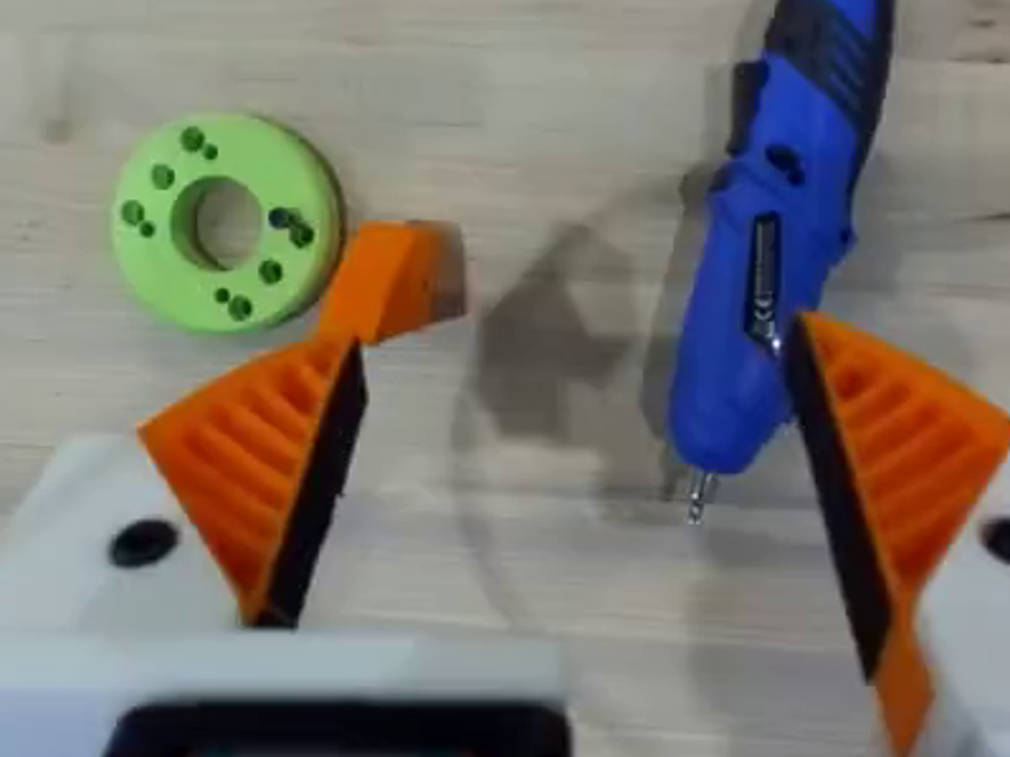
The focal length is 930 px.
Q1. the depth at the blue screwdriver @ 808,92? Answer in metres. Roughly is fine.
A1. 0.33

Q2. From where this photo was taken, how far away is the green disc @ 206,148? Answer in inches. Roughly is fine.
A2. 14

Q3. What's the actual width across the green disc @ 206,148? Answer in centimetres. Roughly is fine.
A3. 9

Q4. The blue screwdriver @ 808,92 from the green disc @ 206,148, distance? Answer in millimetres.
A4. 231

